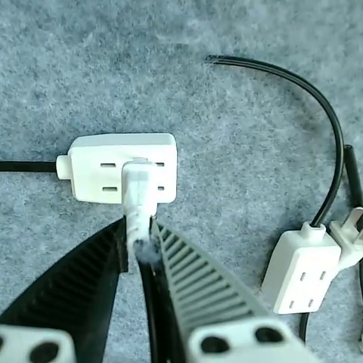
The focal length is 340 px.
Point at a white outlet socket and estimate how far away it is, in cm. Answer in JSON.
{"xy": [91, 169], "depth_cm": 15.4}
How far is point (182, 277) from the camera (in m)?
0.099
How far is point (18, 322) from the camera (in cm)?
8.0
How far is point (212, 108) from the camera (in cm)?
16.4
